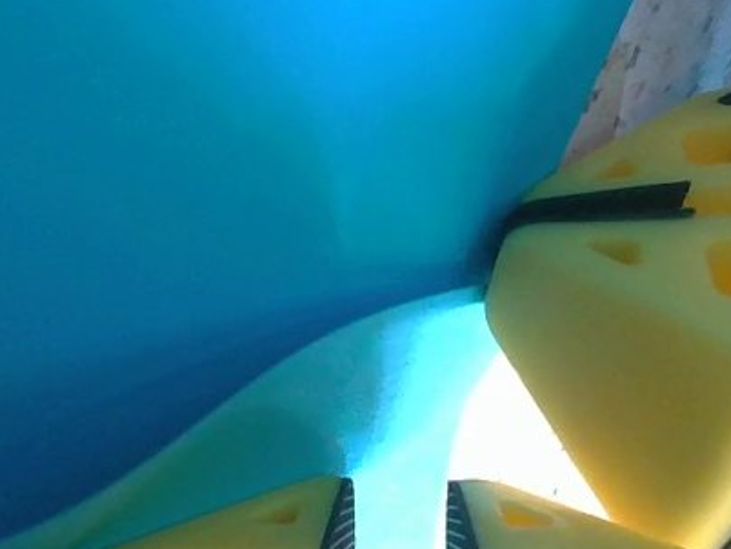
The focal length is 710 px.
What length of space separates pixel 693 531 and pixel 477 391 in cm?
4.6

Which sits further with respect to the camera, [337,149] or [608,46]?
[608,46]

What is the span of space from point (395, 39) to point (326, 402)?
4.4cm

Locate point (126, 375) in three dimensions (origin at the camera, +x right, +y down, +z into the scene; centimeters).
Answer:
(-2.1, 0.9, 6.3)

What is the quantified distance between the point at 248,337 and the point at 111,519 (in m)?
0.022

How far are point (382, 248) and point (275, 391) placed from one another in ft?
0.064

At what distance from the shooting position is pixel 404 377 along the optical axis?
95 mm

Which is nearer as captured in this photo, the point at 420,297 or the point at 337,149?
the point at 337,149

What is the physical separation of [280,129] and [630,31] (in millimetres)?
55

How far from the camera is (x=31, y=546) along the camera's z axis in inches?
2.58

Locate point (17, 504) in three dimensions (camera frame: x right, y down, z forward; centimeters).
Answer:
(-3.0, 2.0, 6.2)

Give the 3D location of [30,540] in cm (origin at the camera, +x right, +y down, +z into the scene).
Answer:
(-3.0, 2.4, 6.5)

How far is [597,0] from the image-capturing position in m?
0.081

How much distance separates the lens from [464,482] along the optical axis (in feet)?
0.280

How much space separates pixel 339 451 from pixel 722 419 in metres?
0.048

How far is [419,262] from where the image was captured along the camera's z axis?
8.4 centimetres

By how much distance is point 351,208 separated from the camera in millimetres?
71

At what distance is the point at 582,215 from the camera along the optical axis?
8.5cm

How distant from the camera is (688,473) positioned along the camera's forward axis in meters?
0.069

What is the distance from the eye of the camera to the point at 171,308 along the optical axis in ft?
0.204
